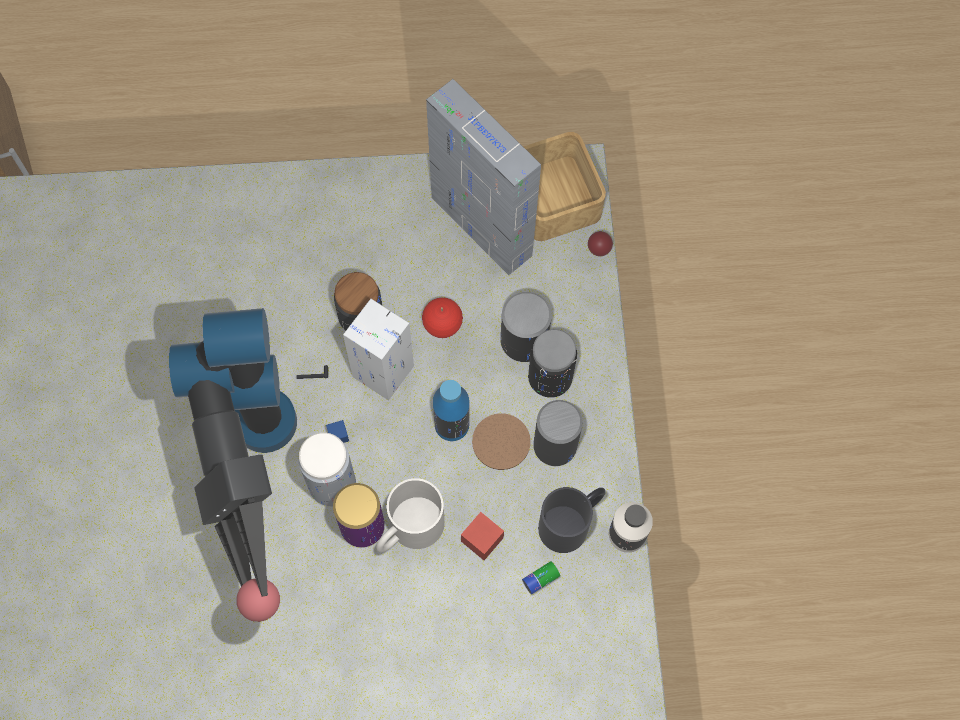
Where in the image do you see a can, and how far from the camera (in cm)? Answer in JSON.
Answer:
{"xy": [523, 324], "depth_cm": 208.4}

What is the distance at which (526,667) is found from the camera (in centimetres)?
201.8

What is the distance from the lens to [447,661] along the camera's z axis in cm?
202.0

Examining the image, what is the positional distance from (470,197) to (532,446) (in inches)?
15.20

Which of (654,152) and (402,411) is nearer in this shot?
(402,411)

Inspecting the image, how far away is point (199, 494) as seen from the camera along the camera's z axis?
1926 mm

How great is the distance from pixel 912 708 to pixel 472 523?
52.18 inches

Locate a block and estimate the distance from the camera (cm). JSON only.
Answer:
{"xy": [482, 536], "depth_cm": 203.9}

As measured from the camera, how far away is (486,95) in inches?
133.72

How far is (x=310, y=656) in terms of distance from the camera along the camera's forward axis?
6.631 ft

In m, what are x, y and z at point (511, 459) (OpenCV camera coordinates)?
(0.047, 0.149, 2.122)

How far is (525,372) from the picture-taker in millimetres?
2175

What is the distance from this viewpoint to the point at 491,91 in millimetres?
3401

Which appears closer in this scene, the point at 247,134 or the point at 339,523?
the point at 339,523

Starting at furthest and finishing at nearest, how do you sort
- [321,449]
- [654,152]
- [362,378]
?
1. [654,152]
2. [362,378]
3. [321,449]

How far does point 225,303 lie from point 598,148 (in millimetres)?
653

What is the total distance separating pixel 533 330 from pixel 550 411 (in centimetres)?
13.2

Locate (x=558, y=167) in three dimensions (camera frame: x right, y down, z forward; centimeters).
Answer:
(12.7, -31.2, 229.6)

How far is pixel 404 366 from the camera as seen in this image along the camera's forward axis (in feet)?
6.97
